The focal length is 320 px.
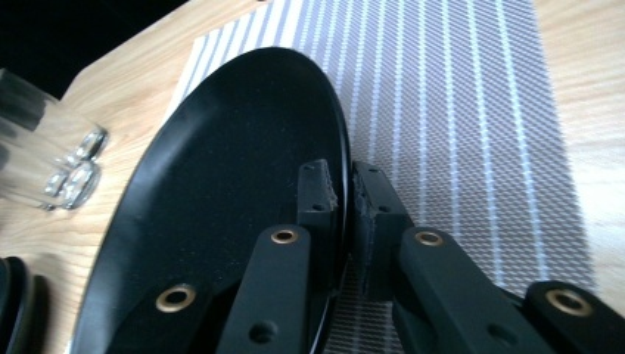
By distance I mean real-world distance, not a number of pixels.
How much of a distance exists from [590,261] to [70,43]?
1.636 meters

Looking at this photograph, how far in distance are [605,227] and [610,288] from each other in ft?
0.061

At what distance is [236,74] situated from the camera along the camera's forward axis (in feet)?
0.678

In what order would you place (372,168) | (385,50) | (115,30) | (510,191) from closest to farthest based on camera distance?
(372,168), (510,191), (385,50), (115,30)

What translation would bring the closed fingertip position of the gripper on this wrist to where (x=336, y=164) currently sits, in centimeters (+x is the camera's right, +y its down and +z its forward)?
(0.1, -1.1, 0.9)

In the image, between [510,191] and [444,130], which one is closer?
[510,191]

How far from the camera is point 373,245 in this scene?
77mm

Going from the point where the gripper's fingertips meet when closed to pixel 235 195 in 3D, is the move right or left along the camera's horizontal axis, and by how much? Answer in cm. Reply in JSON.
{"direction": "left", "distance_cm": 5.5}

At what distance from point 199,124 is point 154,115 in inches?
5.64

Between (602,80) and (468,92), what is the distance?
0.047 meters

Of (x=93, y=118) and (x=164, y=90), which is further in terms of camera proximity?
(x=93, y=118)

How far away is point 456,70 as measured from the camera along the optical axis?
15.8cm

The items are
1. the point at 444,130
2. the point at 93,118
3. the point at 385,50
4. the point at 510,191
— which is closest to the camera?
the point at 510,191

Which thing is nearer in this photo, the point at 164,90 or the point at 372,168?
the point at 372,168

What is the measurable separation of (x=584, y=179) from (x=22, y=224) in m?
0.558

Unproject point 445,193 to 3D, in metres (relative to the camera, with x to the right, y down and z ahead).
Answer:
(0.056, 0.007, 0.133)

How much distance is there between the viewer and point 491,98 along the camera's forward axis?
141 millimetres

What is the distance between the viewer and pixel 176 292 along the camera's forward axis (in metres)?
0.060

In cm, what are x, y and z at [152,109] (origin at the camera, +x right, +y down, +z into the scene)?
(-17.3, -7.3, 34.8)

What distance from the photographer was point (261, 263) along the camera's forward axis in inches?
2.51

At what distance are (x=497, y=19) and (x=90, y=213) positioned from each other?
0.367 m

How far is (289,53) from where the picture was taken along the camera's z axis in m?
0.176

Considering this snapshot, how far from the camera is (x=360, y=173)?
0.313ft

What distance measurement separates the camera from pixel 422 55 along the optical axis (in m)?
0.174

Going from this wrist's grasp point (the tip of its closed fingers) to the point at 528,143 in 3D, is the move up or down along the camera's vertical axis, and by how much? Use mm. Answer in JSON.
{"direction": "up", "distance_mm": 20}

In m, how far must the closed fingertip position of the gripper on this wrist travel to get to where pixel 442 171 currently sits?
0.055

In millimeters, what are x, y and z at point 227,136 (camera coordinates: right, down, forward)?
(-56, -27, 212)
